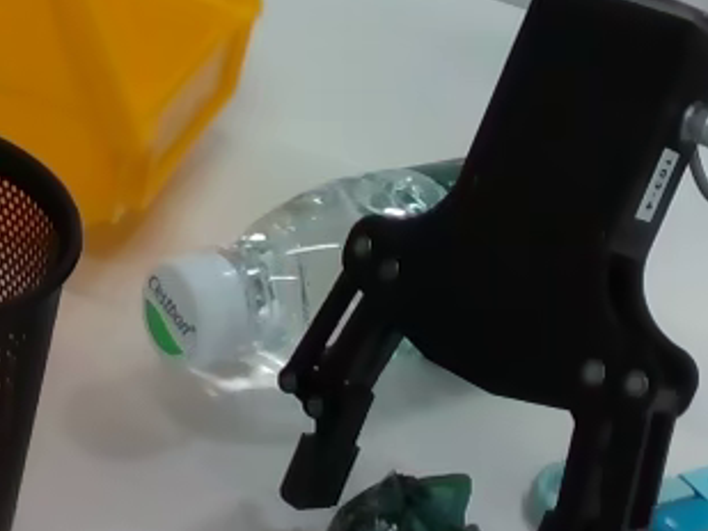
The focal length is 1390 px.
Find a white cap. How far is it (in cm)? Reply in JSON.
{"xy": [195, 296], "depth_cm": 38.1}
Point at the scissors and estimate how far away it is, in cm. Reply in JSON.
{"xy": [699, 502], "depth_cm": 40.9}
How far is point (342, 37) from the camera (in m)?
0.673
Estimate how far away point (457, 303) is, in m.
0.312
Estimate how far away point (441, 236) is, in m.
0.315
